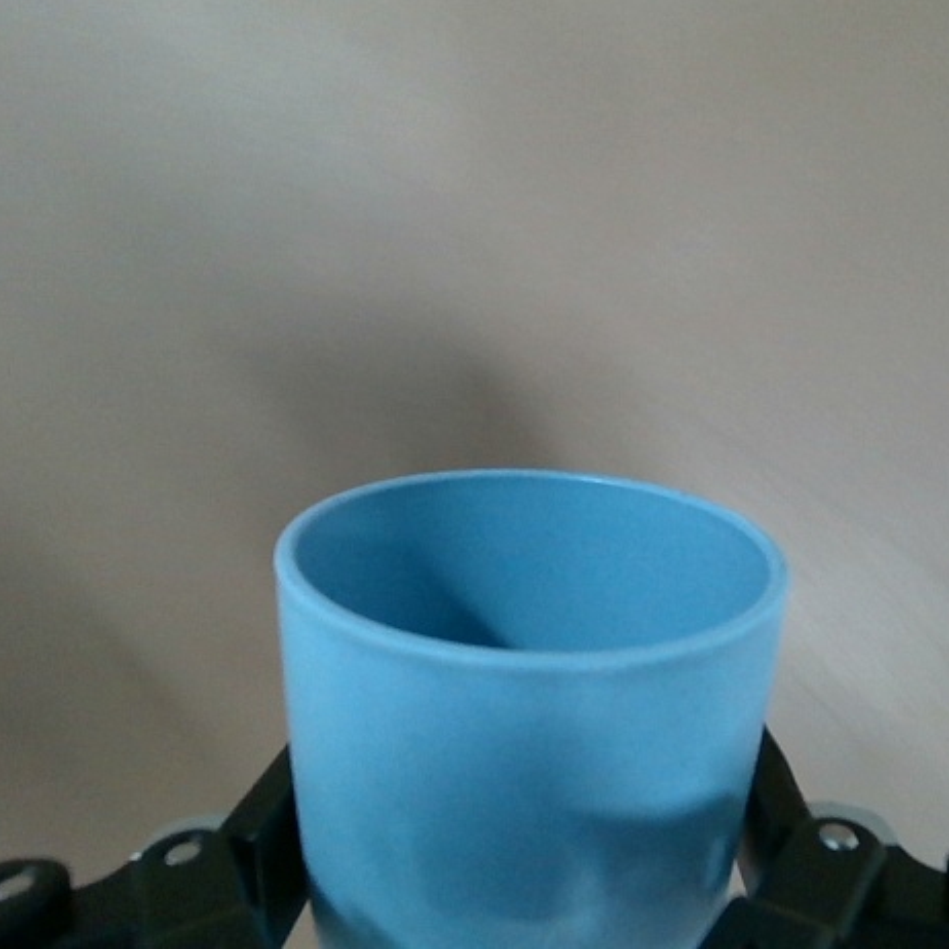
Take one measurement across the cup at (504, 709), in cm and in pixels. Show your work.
True size: about 7.0 cm
Edges: (288, 709), (765, 709)
Size in pixels = 765 - 288 = 477 px
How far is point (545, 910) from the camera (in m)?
0.104
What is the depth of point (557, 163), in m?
0.286
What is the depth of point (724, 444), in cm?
28.7
